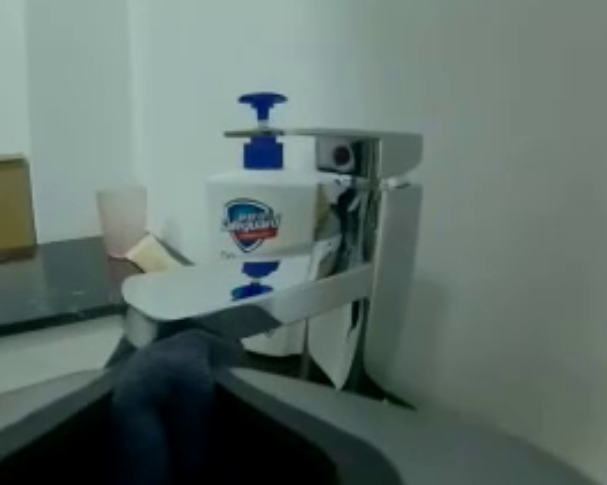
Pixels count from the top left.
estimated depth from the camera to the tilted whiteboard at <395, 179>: Not in view.
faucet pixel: <392, 256>
